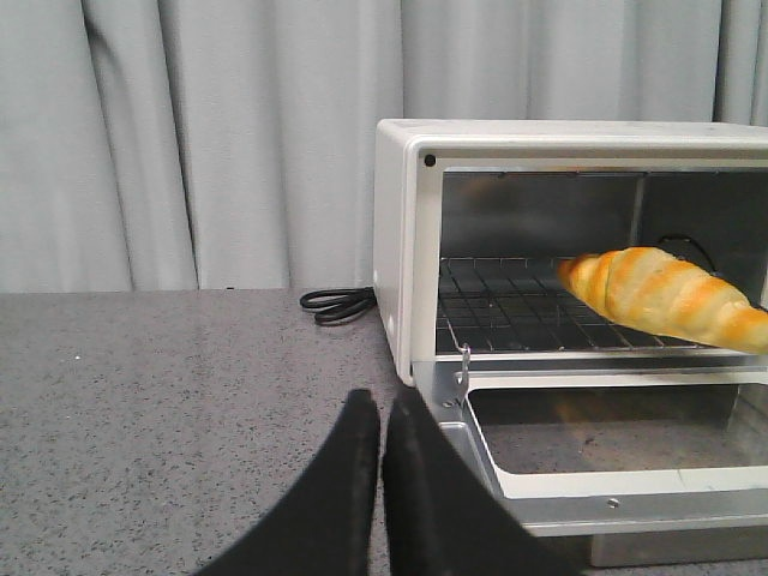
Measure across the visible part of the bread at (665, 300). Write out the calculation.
True size ≈ 5.4 cm
Edges: (656, 334), (677, 259)
Size in the image = √((677 - 656)² + (334 - 259)²) = 78 px
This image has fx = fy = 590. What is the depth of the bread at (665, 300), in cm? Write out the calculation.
Distance from the camera = focal length × true size / size in the image = 590 × 5.4 / 78 = 40.8 cm
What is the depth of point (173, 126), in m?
0.644
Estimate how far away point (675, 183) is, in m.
0.574
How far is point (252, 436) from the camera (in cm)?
41.1
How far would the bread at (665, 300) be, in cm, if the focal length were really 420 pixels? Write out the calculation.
Distance from the camera = focal length × true size / size in the image = 420 × 5.4 / 78 = 29.1 cm
